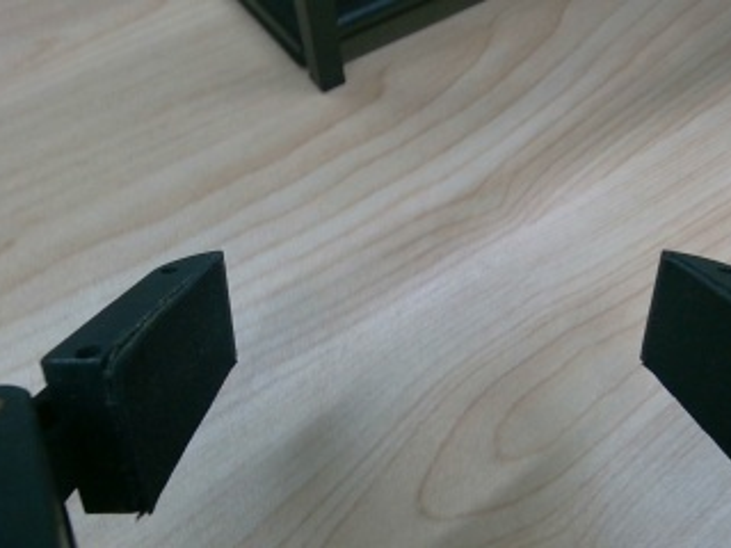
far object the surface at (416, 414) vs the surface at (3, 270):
The surface at (3, 270).
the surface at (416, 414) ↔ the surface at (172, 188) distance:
4 inches.
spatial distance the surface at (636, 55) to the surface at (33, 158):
9 inches.
